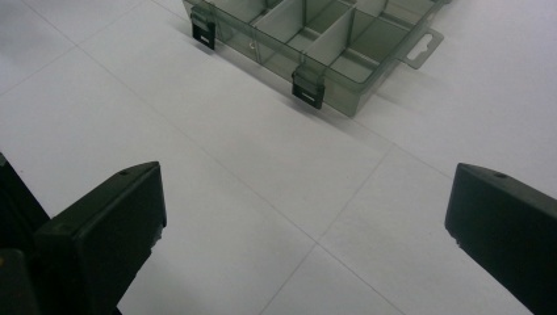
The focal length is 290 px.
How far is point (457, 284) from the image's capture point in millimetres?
166

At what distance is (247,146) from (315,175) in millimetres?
56

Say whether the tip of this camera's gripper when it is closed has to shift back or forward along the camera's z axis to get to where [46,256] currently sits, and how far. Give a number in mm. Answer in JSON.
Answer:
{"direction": "back", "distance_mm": 58}

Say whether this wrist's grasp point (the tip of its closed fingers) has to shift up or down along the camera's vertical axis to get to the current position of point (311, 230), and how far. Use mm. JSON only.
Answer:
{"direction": "down", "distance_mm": 41}

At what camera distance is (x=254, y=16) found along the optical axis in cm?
28.0

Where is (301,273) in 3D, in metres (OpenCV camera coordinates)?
(0.014, 0.072, 0.175)

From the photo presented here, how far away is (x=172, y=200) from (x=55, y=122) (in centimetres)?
13.7

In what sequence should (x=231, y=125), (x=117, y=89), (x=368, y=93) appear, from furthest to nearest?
(x=117, y=89) > (x=231, y=125) > (x=368, y=93)

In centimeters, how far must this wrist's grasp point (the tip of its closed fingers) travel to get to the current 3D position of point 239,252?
9.6

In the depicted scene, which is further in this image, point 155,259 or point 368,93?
point 368,93

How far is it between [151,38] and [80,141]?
0.400 ft

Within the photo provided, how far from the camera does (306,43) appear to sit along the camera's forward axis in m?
0.263

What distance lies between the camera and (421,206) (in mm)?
188

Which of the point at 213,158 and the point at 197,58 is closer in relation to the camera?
the point at 213,158

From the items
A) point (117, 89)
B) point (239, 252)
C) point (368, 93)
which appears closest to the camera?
point (239, 252)

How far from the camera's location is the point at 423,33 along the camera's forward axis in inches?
8.22

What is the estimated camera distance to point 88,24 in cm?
30.1

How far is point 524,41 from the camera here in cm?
24.9

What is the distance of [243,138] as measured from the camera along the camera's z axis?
22.2cm

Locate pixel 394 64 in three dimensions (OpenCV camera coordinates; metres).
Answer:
(0.099, -0.078, 0.241)

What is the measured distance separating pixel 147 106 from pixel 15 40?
0.616 ft

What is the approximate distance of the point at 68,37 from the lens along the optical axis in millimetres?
293

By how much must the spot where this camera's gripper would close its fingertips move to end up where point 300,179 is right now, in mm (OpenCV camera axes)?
(7, 9, 90)

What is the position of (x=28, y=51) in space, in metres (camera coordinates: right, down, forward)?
(-0.253, -0.107, 0.287)

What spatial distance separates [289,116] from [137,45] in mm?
175

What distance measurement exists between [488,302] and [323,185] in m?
0.114

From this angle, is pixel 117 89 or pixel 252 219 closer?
pixel 252 219
